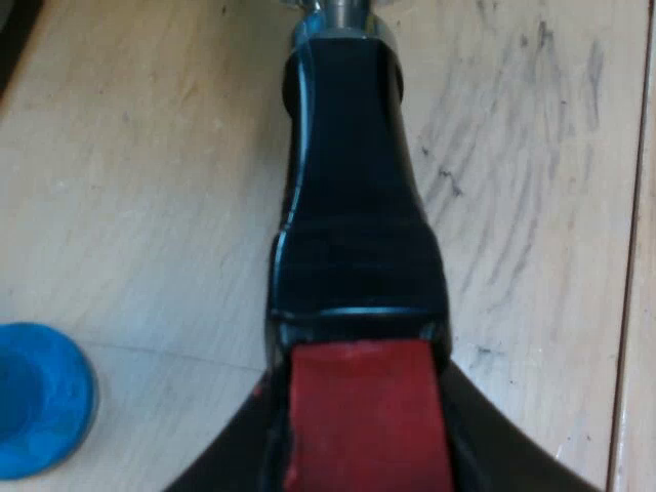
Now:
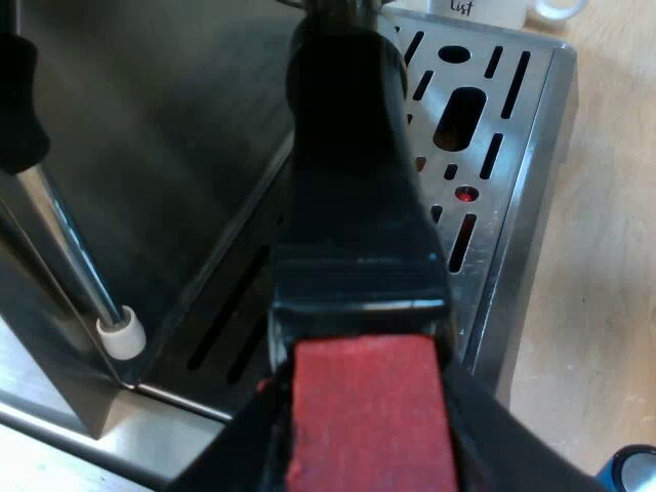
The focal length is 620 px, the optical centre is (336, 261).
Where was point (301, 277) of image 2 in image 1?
moved
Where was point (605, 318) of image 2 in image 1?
[129, 107]
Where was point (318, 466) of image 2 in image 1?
moved
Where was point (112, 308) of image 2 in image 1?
out of view
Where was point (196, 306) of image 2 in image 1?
out of view
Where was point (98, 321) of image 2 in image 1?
out of view
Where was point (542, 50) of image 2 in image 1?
out of view
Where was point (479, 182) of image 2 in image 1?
out of view
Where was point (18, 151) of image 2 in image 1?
out of view
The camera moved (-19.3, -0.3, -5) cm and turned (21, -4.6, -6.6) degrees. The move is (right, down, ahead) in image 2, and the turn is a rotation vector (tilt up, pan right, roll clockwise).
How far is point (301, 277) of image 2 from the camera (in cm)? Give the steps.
Match in image 1: it moved, so can't triangulate
Depth by eye ≈ 9.4 cm
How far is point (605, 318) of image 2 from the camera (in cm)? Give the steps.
Match in image 1: (129, 107)
Lens distortion: small
Corrected for the turn = (129, 107) rotated by (-21, 4.6, 6.6) degrees = (193, 319)
Shift in x = 193 − 605 = -412 px
Pixels from centre = 193 − 336 = -143 px
Depth = (focal length × move right − pixels from centre × move ahead) / shift = (620 × (-19.3) − (-143) × (-5)) / (-412) = (-11966 − 715) / (-412) = -12681 / (-412) = 30.8 cm
